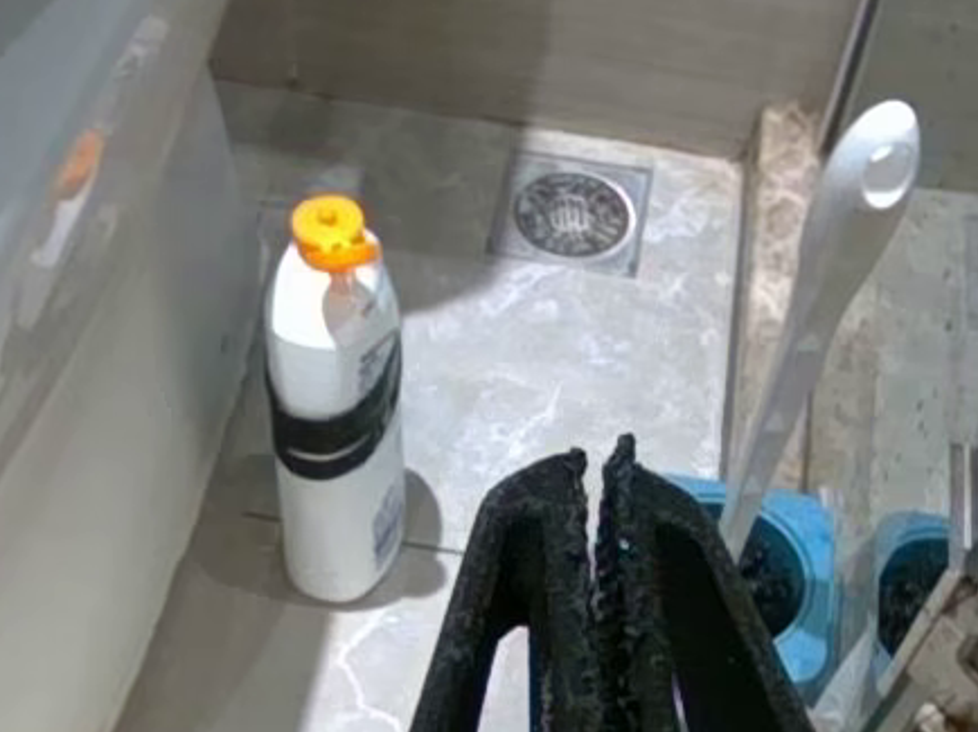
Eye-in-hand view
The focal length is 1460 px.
Q: Estimate the white cleaner bottle at [334, 408]'s real width, not how big it looks in the image.
A. 33 millimeters
B. 59 millimeters
A: B. 59 millimeters
